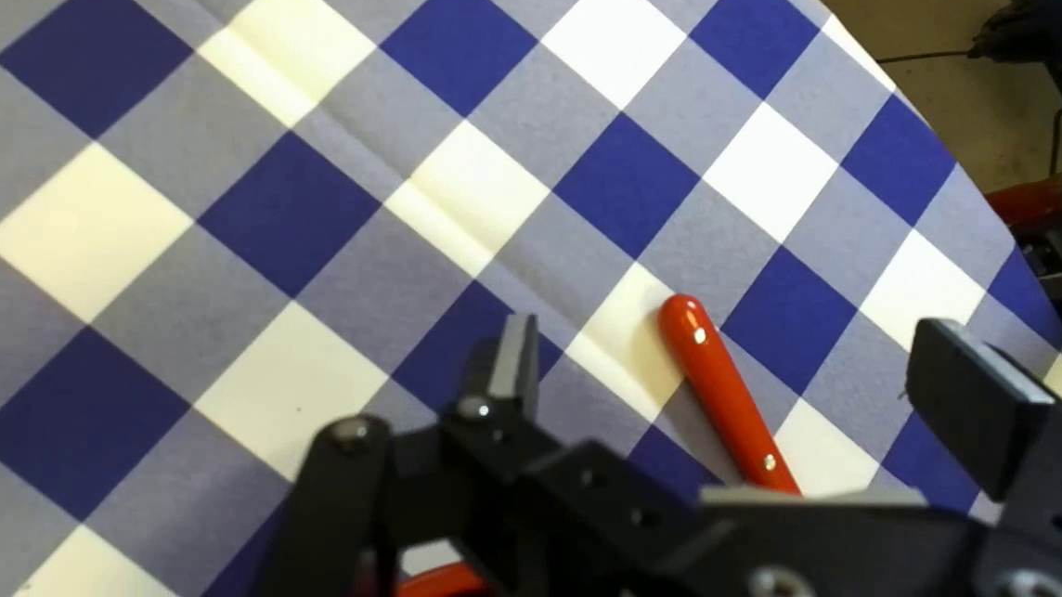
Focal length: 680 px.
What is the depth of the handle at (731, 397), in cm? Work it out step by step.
True size ≈ 1.7 cm
Edge pixels: (707, 412), (747, 388)
Size in pixels = √((747 - 707)² + (412 - 388)²) = 47 px
Distance from the camera = focal length × true size / size in pixels = 680 × 1.7 / 47 = 24.6 cm
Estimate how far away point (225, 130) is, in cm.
23.4
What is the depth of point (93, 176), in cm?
22.2
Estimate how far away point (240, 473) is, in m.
0.21
